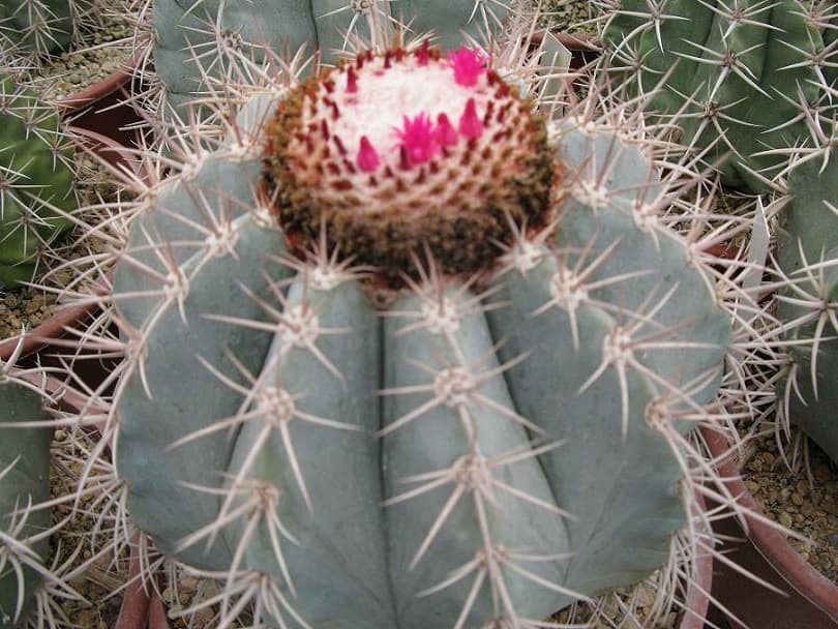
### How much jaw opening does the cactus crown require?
7.3 centimetres.

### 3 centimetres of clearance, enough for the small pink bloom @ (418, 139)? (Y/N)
Y.

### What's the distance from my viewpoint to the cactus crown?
35.0 centimetres.

